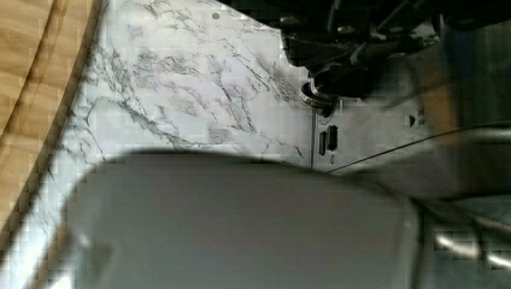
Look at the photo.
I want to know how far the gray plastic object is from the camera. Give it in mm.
50 mm.
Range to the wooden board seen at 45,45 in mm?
255 mm.
